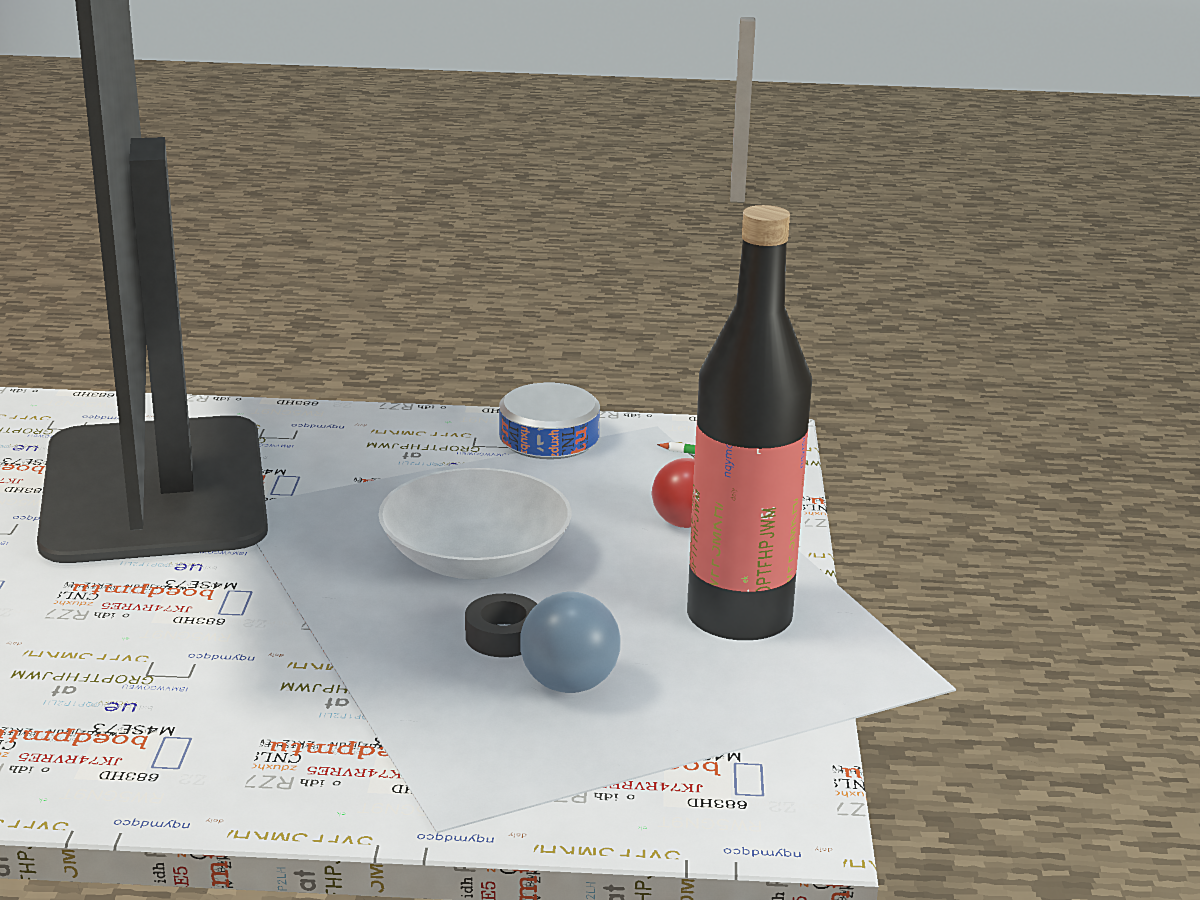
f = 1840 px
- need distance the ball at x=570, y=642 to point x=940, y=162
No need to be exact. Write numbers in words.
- four hundred eleven centimetres
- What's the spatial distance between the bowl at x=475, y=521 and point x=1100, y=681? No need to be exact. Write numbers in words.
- one hundred sixty-four centimetres
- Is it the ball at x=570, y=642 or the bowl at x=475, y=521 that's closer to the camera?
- the ball
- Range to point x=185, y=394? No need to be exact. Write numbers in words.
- one hundred forty-two centimetres
